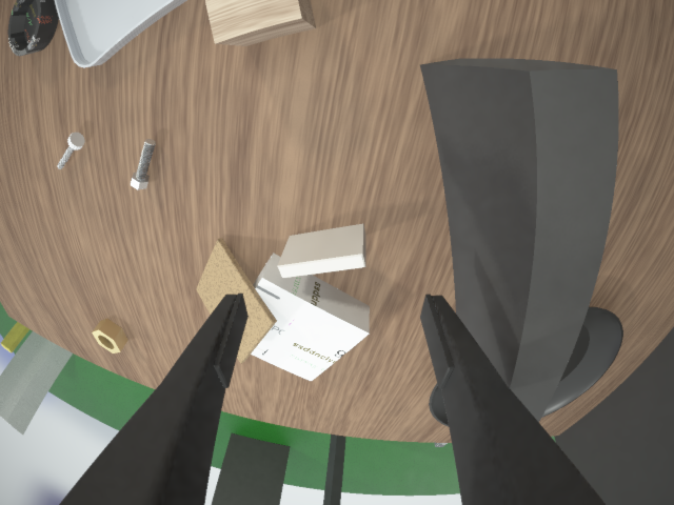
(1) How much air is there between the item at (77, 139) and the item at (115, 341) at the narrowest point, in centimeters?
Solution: 19.0
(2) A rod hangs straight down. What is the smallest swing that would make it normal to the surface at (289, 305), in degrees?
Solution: 0
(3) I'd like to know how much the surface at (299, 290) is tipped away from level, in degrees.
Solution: 89
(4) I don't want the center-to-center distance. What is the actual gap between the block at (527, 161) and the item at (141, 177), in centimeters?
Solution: 16.7
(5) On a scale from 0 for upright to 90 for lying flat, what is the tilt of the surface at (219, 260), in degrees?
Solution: 52
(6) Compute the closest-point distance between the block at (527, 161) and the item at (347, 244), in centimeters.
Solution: 5.4
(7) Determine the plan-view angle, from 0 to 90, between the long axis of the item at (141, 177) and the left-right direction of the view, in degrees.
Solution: 57
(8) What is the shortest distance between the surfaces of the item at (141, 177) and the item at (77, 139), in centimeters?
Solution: 5.6
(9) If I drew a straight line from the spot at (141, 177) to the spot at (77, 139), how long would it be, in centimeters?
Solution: 7.2
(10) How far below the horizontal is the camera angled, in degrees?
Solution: 55
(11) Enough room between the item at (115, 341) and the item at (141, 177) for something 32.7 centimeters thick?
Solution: no
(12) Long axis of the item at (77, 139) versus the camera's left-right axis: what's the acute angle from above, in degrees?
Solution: 29
